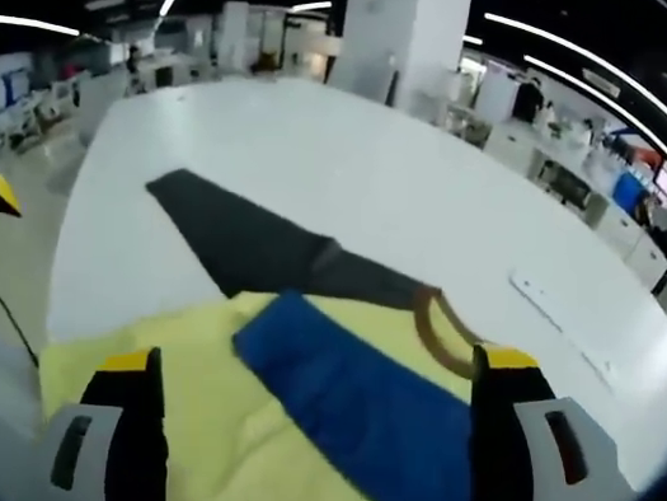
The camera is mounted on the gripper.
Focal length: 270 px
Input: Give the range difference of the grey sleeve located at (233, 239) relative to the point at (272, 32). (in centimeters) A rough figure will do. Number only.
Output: -420
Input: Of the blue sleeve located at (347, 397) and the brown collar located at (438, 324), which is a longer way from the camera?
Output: brown collar
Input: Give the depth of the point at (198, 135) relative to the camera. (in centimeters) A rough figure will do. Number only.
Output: 57
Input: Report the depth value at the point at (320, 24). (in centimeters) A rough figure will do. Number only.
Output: 465
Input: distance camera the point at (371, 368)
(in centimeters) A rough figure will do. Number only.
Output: 23
